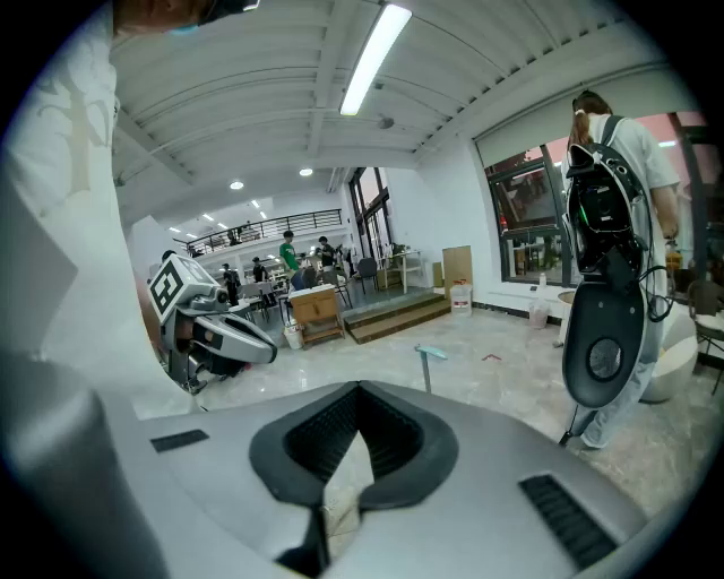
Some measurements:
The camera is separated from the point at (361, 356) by 6 ft.
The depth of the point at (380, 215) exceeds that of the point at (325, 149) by 10 ft.
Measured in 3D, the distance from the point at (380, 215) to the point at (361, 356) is 16 ft.
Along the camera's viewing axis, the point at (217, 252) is 19 ft out.
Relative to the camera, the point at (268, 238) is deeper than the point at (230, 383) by 16 ft.
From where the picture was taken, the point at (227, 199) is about 18 ft away.
